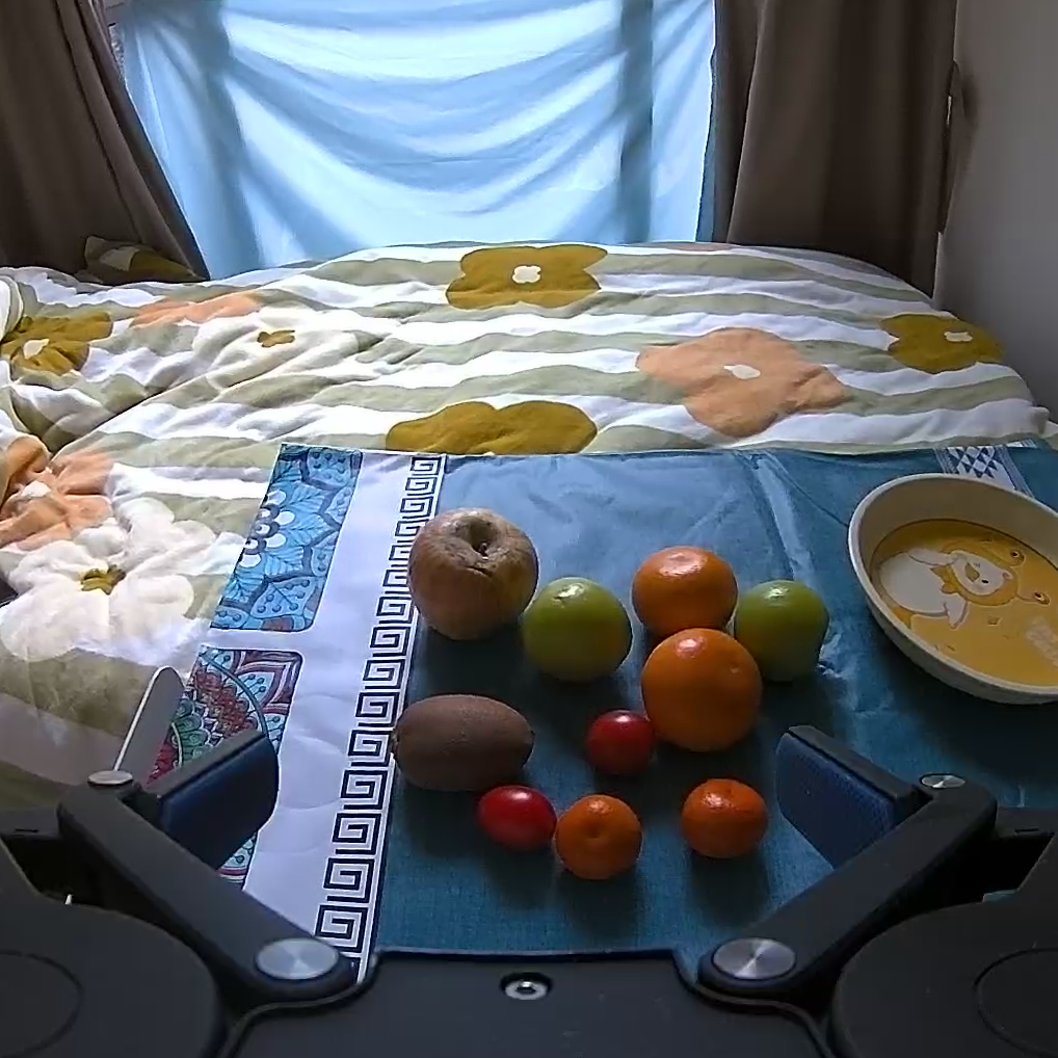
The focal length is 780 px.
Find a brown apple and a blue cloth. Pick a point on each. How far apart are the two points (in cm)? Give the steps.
Brown apple: at (473, 574), depth ≈ 40.4 cm
Blue cloth: at (501, 109), depth ≈ 150.9 cm
Offset across the image ≈ 100.5 cm
Depth offset = 150.9 − 40.4 = 110.5 cm
Distance = √(offset across the image² + depth offset²) = √(100.5² + 110.5²) = 149.4 cm
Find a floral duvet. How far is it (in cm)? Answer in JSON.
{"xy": [85, 438], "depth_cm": 101.9}
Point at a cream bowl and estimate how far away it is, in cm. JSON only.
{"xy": [894, 503], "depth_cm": 48.6}
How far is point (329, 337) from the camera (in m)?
1.181
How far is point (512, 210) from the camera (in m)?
1.656
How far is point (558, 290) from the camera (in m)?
1.277
